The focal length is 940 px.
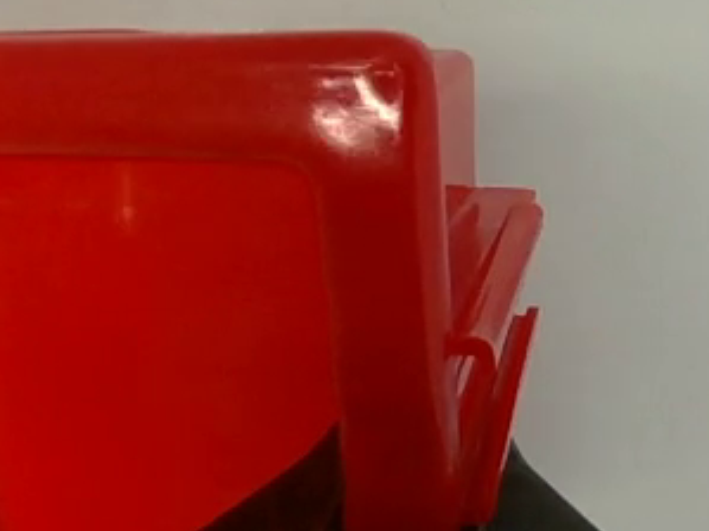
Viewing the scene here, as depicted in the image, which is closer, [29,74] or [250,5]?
[29,74]

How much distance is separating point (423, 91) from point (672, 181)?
237 mm

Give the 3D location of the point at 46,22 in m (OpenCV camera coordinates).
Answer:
(-0.068, -0.054, 0.216)

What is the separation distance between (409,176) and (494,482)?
0.037 meters

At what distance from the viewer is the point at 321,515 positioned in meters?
0.090

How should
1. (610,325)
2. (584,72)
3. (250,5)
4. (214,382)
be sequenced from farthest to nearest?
(610,325) > (584,72) > (250,5) > (214,382)

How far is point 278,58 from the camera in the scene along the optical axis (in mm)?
74

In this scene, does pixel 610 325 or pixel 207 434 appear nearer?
pixel 207 434

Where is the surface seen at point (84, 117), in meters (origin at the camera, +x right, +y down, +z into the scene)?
(-0.021, -0.012, 0.078)

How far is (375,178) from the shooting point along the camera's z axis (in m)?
0.075

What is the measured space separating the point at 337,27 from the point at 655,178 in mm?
114

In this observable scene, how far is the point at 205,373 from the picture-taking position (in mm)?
195

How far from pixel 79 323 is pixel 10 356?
0.017 metres

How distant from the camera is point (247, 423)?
19.5 centimetres

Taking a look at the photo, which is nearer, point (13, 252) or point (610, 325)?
point (13, 252)

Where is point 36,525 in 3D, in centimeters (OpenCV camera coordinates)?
(-6.8, 5.6, 20.9)

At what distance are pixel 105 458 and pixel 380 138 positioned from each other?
15.0 cm

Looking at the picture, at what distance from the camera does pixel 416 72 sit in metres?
0.073

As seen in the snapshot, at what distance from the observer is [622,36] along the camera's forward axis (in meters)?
0.272

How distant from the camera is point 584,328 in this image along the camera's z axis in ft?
0.944

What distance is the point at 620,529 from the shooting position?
1.018ft

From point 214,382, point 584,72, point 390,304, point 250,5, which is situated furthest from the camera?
point 584,72

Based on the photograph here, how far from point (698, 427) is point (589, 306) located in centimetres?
7.0
